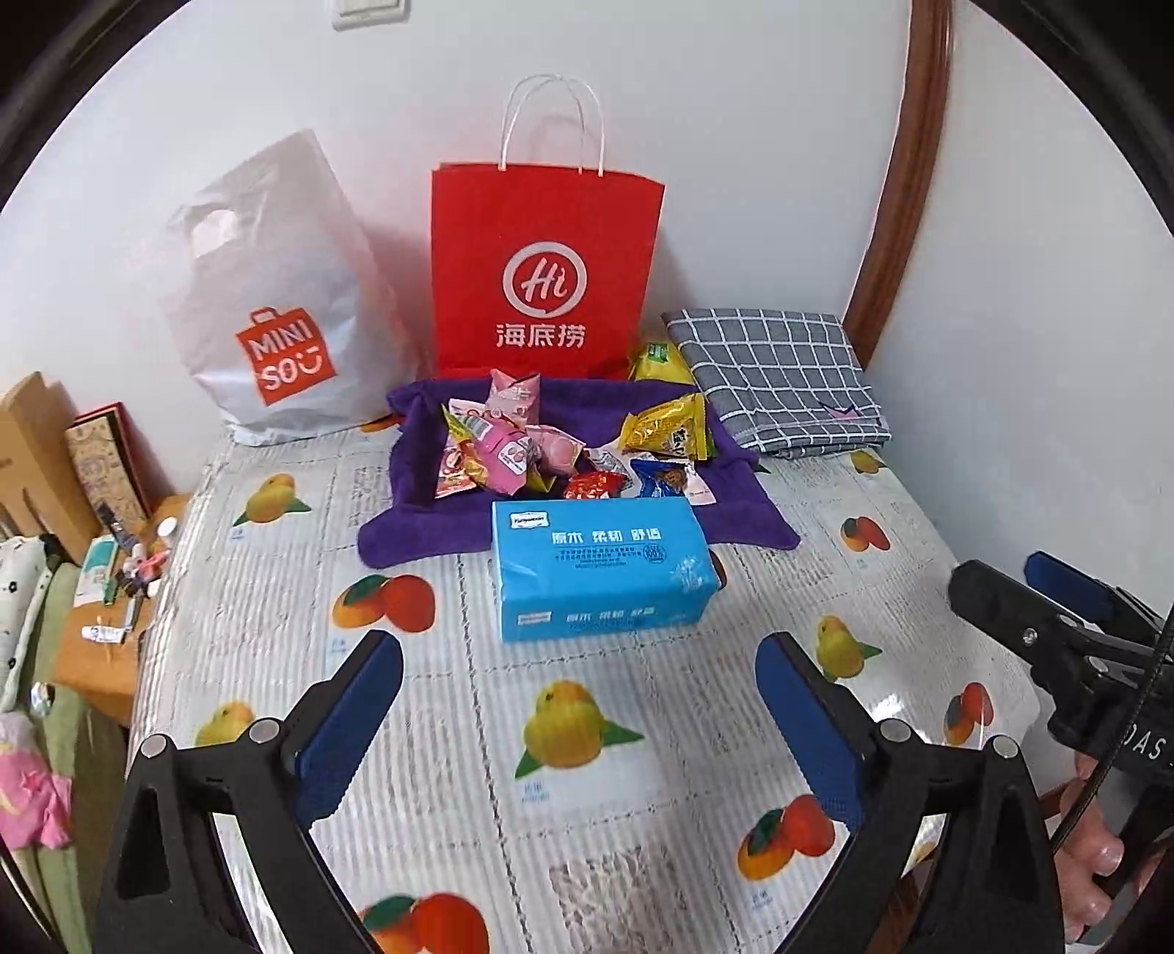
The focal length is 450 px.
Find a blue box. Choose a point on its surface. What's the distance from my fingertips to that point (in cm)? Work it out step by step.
Where the fingertips would meet: pixel (578, 627), depth ≈ 13.1 cm
Blue box: pixel (580, 568), depth ≈ 29.5 cm
Ahead = object depth - fingertip depth = 29.5 - 13.1 = 16.4 cm
Right of the fingertips ≈ 0.1 cm
Down from the fingertips ≈ 0.4 cm
Straight-line distance = √(ahead² + right² + down²) = √(16.4² + 0.1² + 0.4²) = 16.4 cm
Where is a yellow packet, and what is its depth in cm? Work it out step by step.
Pixel: (670, 428)
Opposite edges: (620, 435), (705, 425)
Span in pixels = √((705 - 620)² + (435 - 425)²) = 86 px
Real span ≈ 8.5 cm
Distance from the camera = focal length × real span / span in pixels = 450 × 8.5 / 86 = 44.5 cm
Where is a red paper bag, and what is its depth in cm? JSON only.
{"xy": [540, 253], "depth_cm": 38.7}
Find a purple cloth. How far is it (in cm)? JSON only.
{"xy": [422, 525], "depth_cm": 33.4}
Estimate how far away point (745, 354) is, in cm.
56.3
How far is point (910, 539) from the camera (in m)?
0.448
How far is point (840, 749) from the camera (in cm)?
6.5
